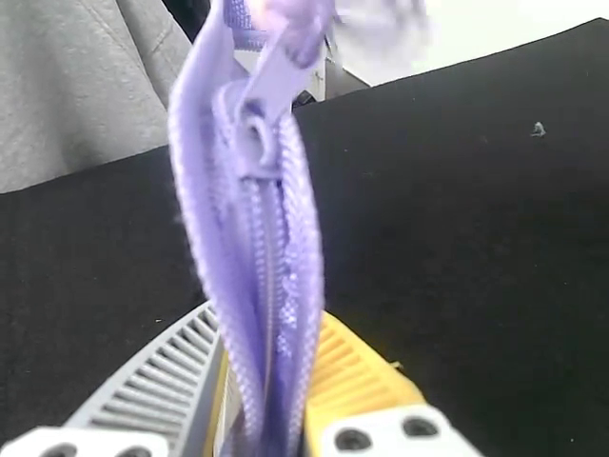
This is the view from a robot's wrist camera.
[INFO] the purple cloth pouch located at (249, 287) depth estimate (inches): 3.4
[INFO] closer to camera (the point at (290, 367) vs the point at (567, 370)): point at (290, 367)
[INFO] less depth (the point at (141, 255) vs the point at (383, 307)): point at (383, 307)
